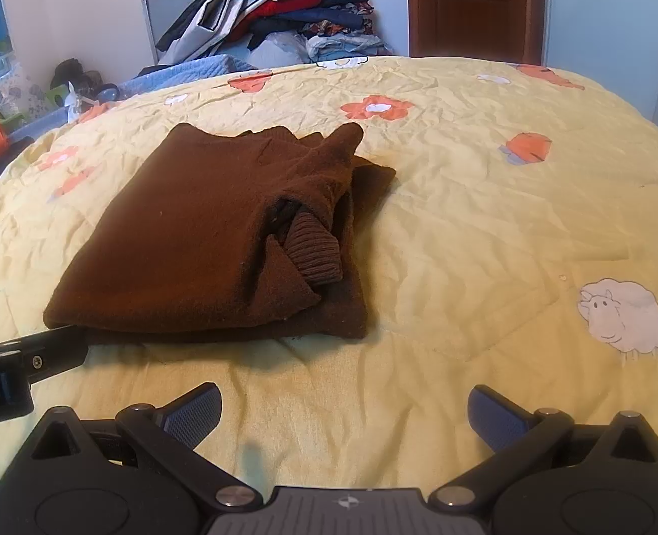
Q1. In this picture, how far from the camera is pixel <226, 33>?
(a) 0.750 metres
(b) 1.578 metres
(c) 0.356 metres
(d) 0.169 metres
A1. (b) 1.578 metres

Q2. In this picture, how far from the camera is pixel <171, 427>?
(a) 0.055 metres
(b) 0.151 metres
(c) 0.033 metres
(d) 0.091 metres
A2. (d) 0.091 metres

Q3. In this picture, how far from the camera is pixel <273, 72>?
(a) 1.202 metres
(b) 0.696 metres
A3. (b) 0.696 metres

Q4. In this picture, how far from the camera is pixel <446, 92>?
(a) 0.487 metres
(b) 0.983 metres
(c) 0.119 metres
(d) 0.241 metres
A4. (a) 0.487 metres

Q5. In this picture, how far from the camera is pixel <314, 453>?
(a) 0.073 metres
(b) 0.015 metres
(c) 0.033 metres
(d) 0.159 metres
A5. (d) 0.159 metres

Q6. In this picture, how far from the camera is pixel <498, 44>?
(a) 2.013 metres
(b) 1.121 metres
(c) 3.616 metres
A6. (a) 2.013 metres

